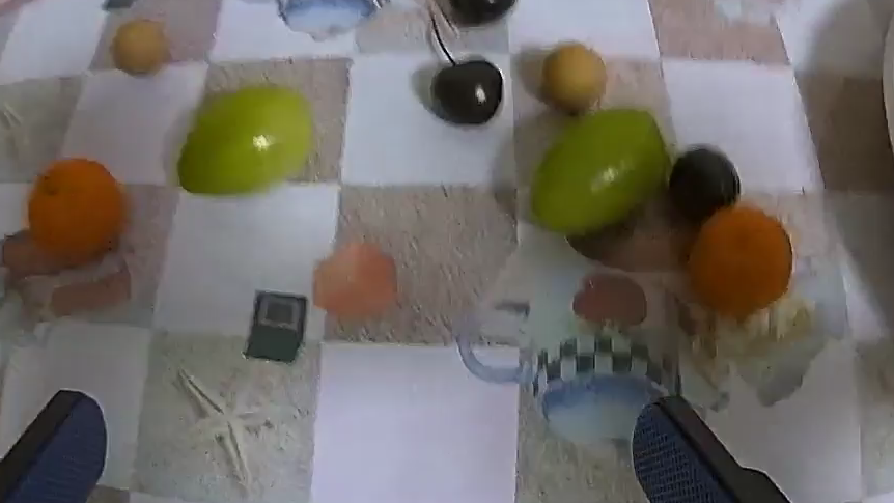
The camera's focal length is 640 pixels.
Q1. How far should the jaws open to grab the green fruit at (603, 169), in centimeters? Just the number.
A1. 3.5

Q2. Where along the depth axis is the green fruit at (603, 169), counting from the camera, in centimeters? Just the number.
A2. 19.7

